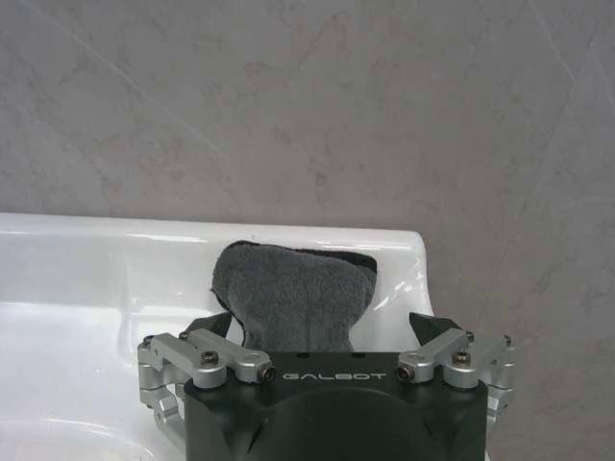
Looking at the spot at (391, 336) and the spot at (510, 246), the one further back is the spot at (510, 246).
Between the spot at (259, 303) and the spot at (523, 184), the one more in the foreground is the spot at (259, 303).
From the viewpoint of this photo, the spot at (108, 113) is 9.6 inches away.
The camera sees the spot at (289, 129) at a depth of 9.8 inches.
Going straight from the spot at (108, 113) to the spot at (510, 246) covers 12.4 inches.
